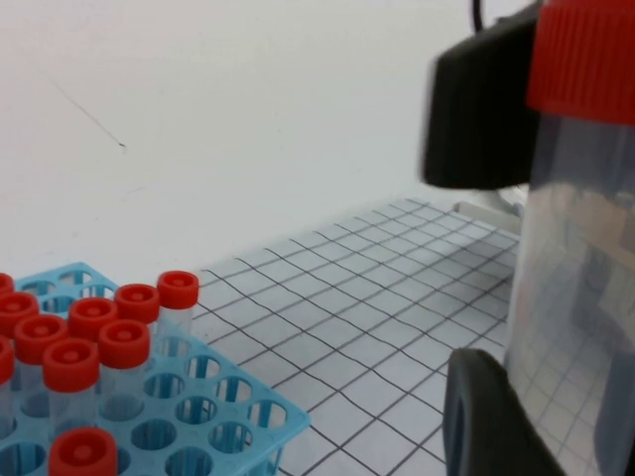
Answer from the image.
Operator: Would point (22,384) be more than 36 in from the camera in this shot?
a) Yes
b) No
Robot: b)
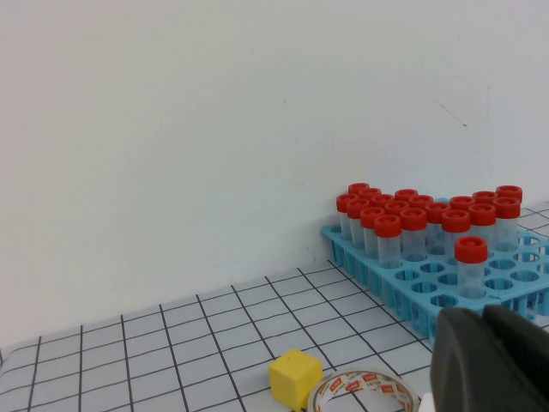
Operator: Would the rack at (429,275) be more than 12 in from the camera in this shot?
a) No
b) Yes
Robot: b)
